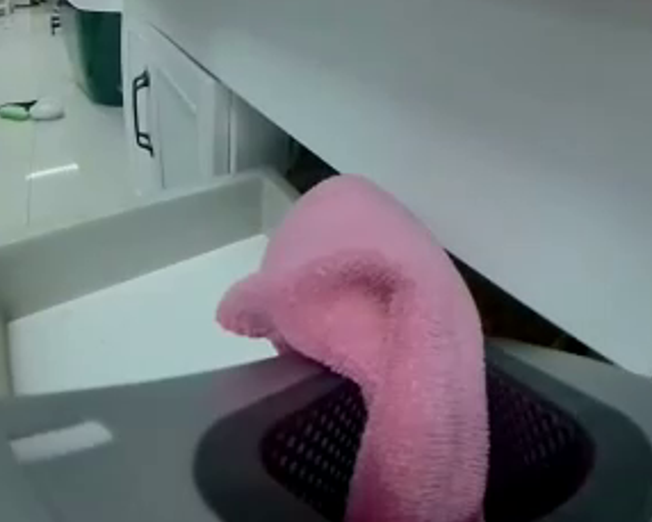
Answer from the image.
<question>Depth reading at the spot at <425, 74>?</question>
<answer>8.9 cm from the camera.</answer>
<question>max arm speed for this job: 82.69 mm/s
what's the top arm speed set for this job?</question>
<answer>the max arm speed is set to 82.69 mm/s.</answer>
<question>Tell me if the pink cloth at <386, 365> is nearer to the camera than 11 cm. Yes or no?</question>
<answer>yes</answer>
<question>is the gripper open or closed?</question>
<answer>can't tell, no clear jaws in view</answer>
<question>what is distance of the spot at <479, 199> to the camera</question>
<answer>About 9.2 cm.</answer>
<question>Tell me the distance from the viewpoint to the spot at <247, 174>.</question>
<answer>About 27.4 cm.</answer>
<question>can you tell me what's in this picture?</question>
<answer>a fuzzy pink cloth is draped up over a dark mesh opening in a grey surface, with an open drawer or tray, a white cabinet with a dark handle and a tiled floor behind it.</answer>
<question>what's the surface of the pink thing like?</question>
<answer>it looks soft and fuzzy, with a fine ribbed, fluffy texture.</answer>
